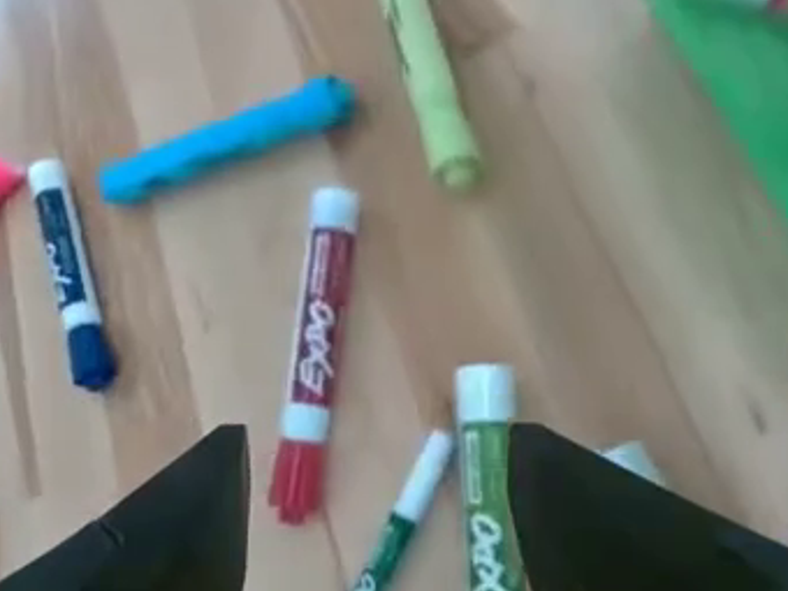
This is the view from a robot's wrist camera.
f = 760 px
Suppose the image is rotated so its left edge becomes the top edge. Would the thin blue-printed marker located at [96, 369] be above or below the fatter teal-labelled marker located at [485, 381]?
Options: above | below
above
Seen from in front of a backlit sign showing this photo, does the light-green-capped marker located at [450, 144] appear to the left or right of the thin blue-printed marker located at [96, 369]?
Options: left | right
right
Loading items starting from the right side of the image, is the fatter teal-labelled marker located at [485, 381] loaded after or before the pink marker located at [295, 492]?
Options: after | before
before
